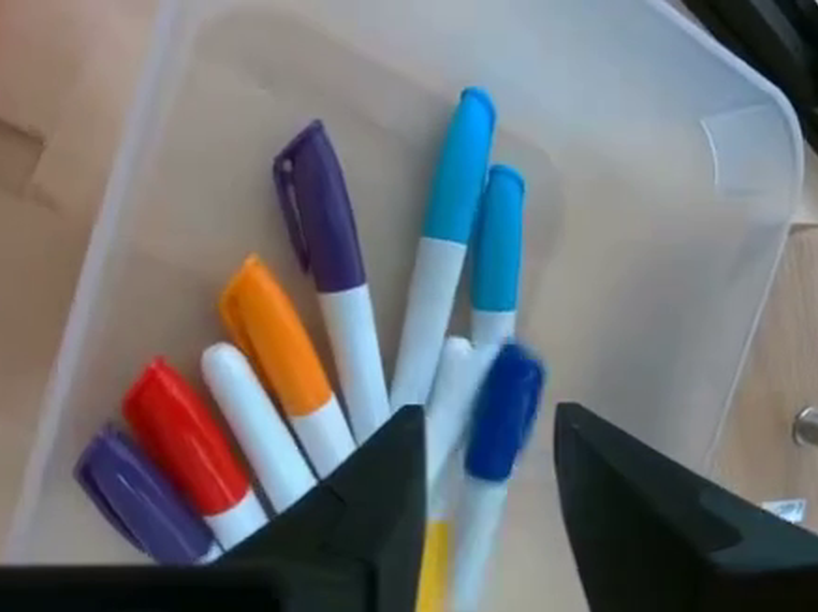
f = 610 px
Q1. Compute the real length of the blue marker at (498, 236). (Unit: inches)
A1. 1.9 in.

Q2. Compare the red-capped marker at (171, 420) with the blue-capped marker at (457, 186): which one is closer to the camera?
A2. The red-capped marker.

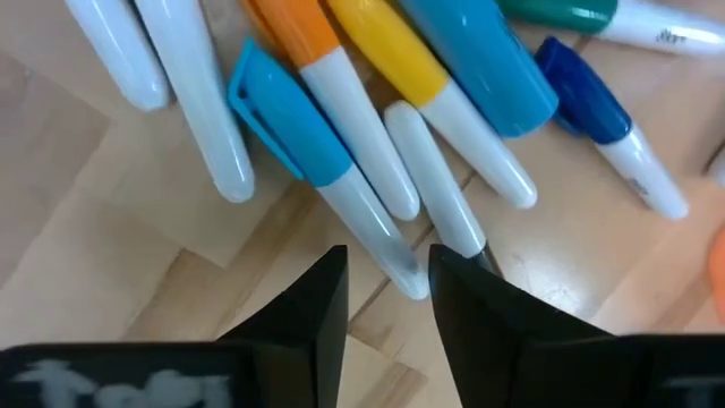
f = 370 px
Q3. Compute the real length of the blue cap at (267, 98). (Unit: inches)
A3. 1.4 in.

Q4. Compare the blue-capped marker at (593, 115) with the blue cap at (267, 98): which one is closer to the camera?
A4. The blue cap.

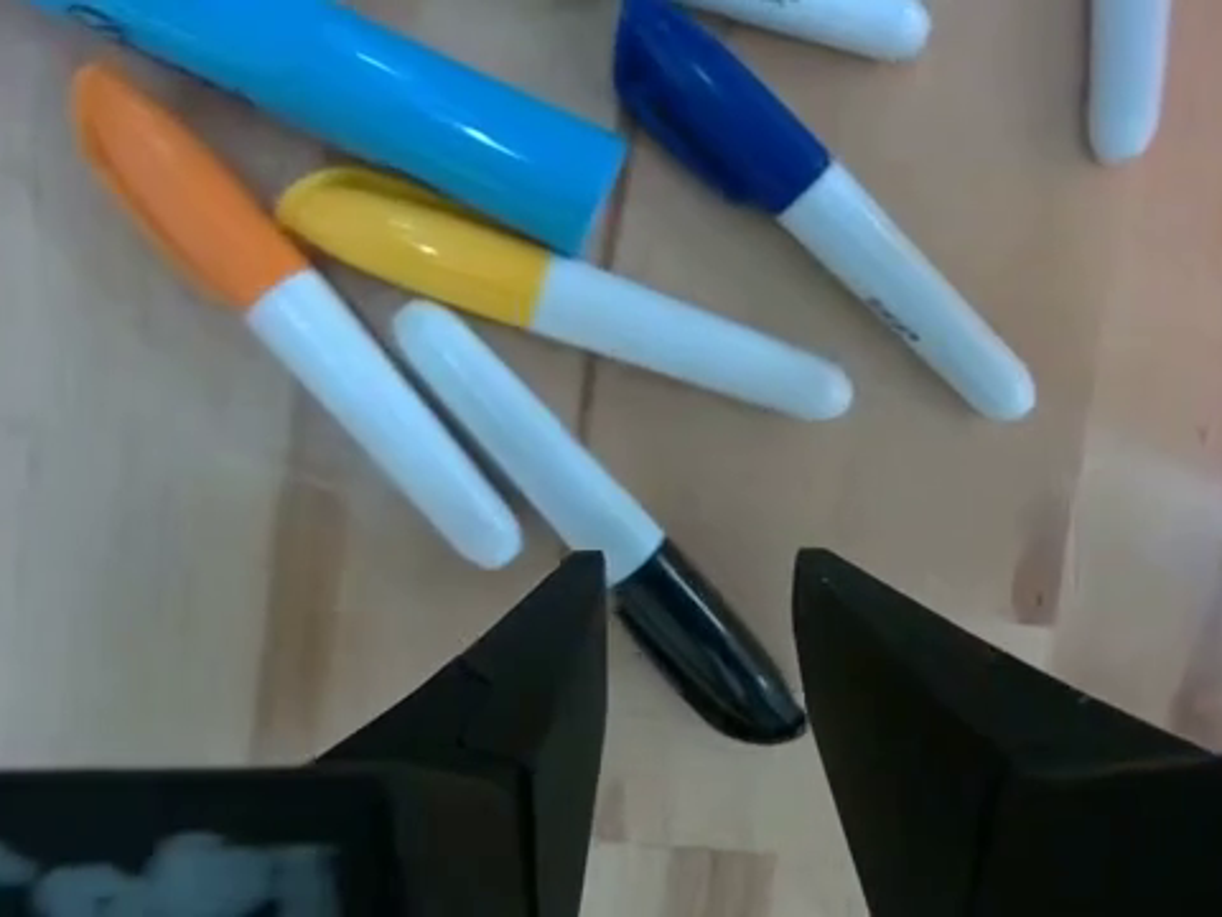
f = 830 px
Q5. Compute the real length of the orange-capped marker at (192, 205). (Unit: inches)
A5. 3.4 in.

Q6. Compare the orange-capped marker at (192, 205) with the white marker at (1136, 54): which one is closer to the camera?
A6. The orange-capped marker.

